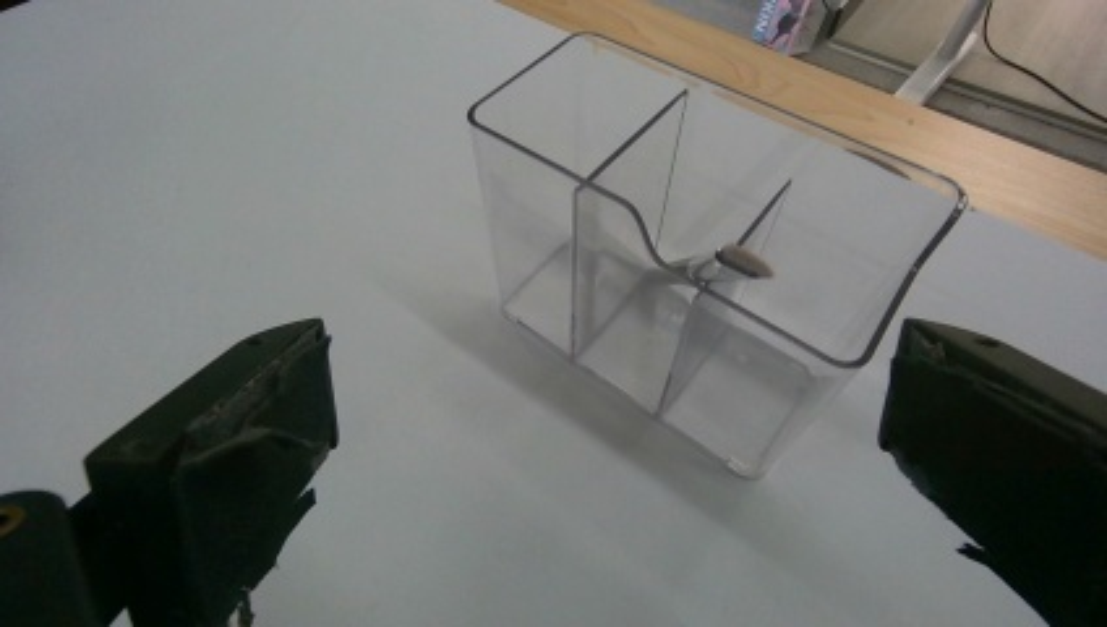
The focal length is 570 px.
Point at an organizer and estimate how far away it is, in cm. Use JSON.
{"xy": [750, 239], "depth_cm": 16.8}
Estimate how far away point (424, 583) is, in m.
0.19
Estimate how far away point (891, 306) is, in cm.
14.1
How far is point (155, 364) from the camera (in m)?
0.24
